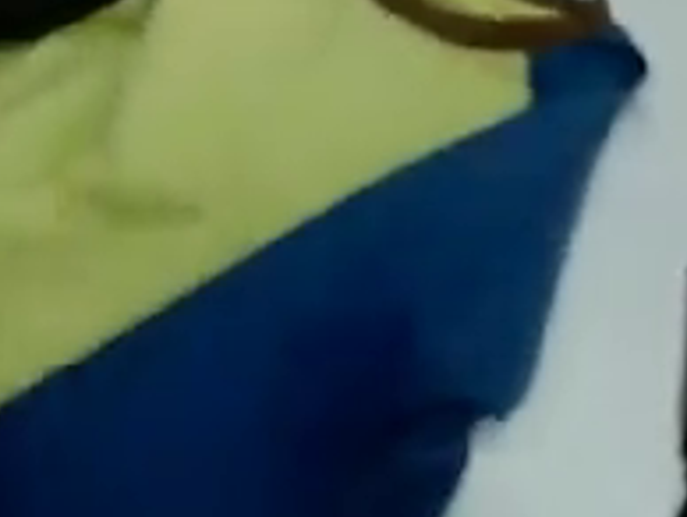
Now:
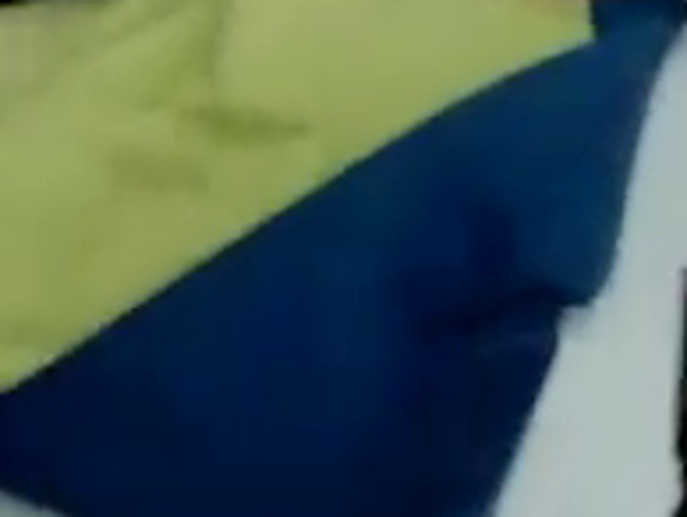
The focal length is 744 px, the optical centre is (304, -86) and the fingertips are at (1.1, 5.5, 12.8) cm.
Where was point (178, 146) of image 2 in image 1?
[64, 227]
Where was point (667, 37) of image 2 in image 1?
[616, 99]
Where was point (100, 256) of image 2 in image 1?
out of view
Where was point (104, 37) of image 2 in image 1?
[1, 99]
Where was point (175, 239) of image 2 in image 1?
[55, 331]
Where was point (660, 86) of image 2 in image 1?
[604, 156]
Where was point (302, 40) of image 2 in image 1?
[210, 106]
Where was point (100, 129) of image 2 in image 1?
out of view
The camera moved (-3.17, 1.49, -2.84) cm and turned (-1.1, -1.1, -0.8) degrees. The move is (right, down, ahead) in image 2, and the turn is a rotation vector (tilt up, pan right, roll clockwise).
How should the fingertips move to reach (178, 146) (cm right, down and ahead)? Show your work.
Same point in image 1: (64, 227)
Lens distortion: too large to triangulate
Depth by eye: about 27.0 cm
Right of the camera: about -4.8 cm
Down from the camera: about 8.8 cm
From the fingertips = (right, down, depth) - fingertips = (-4.8, 8.8, 27.0) - (1.1, 5.5, 12.8) = (-5.9, 3.3, 14.2) cm
Between the fingers? no
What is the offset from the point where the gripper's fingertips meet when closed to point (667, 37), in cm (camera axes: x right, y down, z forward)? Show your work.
Same point in image 1: (616, 99)
Lens distortion: large, but it has little effect on this depth
With the camera's turn undone = (616, 99) rotated by (1.1, 1.1, 0.8) degrees = (629, 90)
Parallax in y = 90 - 37 = 53 px
Pixels from centre = 90 - (-86) = 176 px
Depth = (focal length * move down - pixels from centre * move ahead) / parallax = (744 * 1.49 - 176 * (-2.84)) / 53 = (1108.56 - (-499.84)) / 53 = 1608.4 / 53 = 30.3 cm
Right of the camera: about 16.2 cm
Down from the camera: about 5.5 cm
From the fingertips = (right, down, depth) - fingertips = (16.2, 5.5, 30.3) - (1.1, 5.5, 12.8) = (15.1, 0.0, 17.5) cm
Between the fingers? no
